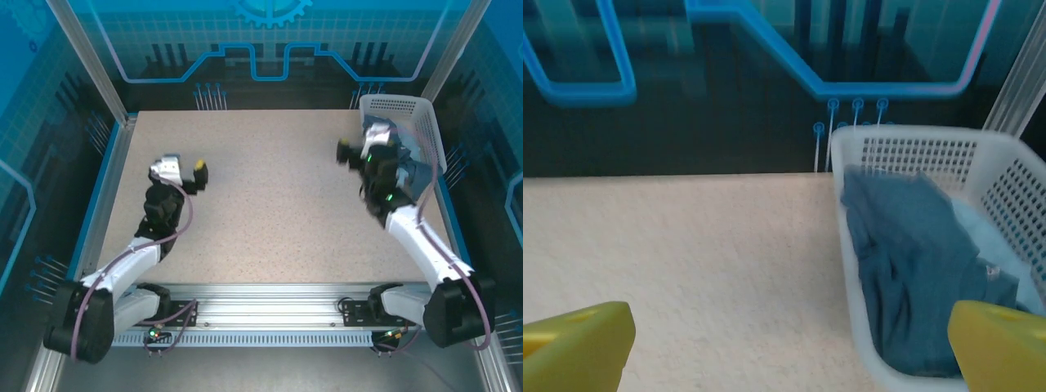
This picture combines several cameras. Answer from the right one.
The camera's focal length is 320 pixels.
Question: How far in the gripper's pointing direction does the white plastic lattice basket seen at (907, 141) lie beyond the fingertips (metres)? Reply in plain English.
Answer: Counting only the direction the gripper points, the white plastic lattice basket seen at (907, 141) is ahead of the jaw tips by 0.382 meters.

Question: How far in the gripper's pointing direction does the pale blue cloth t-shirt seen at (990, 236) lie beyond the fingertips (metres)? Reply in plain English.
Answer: Counting only the direction the gripper points, the pale blue cloth t-shirt seen at (990, 236) is ahead of the jaw tips by 0.241 meters.

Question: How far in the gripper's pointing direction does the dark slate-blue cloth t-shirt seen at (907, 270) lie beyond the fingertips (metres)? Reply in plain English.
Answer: Counting only the direction the gripper points, the dark slate-blue cloth t-shirt seen at (907, 270) is ahead of the jaw tips by 0.143 meters.

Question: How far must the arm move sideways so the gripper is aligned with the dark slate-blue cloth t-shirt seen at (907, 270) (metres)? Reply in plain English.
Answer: With respect to the gripper tips, the lateral displacement of the dark slate-blue cloth t-shirt seen at (907, 270) is 0.099 meters right.

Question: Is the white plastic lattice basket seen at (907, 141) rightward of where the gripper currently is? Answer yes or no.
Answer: Yes

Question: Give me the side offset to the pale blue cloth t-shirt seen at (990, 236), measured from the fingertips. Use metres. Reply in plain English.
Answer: Taken left-right from the claw, the pale blue cloth t-shirt seen at (990, 236) is located 0.234 meters right.

